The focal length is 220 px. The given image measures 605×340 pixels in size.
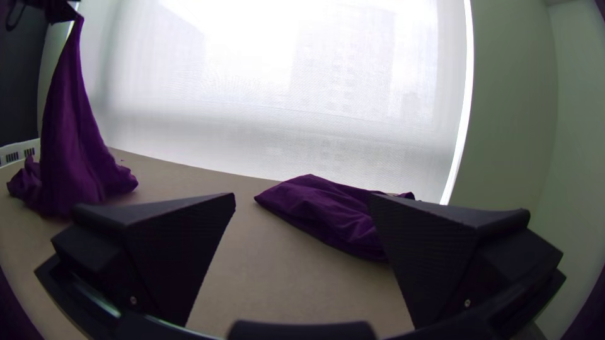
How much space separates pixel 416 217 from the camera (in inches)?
2.56

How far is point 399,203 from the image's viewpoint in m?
0.076

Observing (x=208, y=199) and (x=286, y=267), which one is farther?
(x=286, y=267)

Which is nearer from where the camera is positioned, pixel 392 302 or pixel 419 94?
pixel 392 302

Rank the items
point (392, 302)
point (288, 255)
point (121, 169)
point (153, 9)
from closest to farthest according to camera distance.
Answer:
1. point (392, 302)
2. point (288, 255)
3. point (121, 169)
4. point (153, 9)

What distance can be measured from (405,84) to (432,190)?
39.3 cm

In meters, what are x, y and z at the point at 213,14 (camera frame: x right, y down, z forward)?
(-0.287, -0.421, 0.564)

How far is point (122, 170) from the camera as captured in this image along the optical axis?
356 mm

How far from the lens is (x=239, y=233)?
315mm

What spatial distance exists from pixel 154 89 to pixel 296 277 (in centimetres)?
73.2

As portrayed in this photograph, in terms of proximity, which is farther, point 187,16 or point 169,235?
point 187,16

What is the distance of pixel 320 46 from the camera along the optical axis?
58.8cm

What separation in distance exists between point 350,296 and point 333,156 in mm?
468

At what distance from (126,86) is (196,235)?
877mm

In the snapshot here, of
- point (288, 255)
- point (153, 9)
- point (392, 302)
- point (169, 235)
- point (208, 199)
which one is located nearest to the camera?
point (169, 235)

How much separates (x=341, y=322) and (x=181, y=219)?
8.21 inches

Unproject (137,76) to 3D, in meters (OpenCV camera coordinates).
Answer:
(-0.619, -0.254, 0.602)

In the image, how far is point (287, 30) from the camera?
1.897ft

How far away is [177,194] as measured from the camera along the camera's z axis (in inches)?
15.21

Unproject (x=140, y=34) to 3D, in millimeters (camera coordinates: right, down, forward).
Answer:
(-620, -418, 569)

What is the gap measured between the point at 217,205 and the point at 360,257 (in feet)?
0.902

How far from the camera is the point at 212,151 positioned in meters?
0.651

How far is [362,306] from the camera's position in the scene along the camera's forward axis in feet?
0.624
